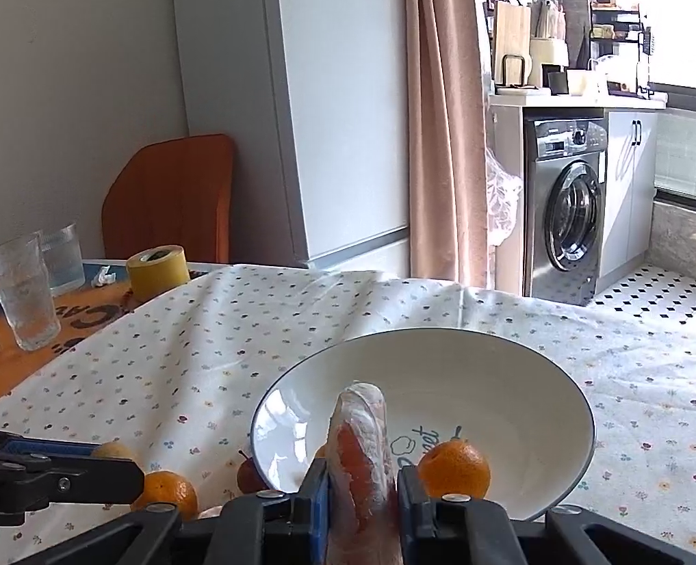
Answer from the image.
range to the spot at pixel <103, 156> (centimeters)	129.7
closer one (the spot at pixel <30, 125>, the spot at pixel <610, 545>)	spot at pixel <610, 545>
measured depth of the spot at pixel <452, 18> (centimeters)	117.0
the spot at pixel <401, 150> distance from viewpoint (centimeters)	126.0
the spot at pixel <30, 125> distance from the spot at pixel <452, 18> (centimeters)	112.4
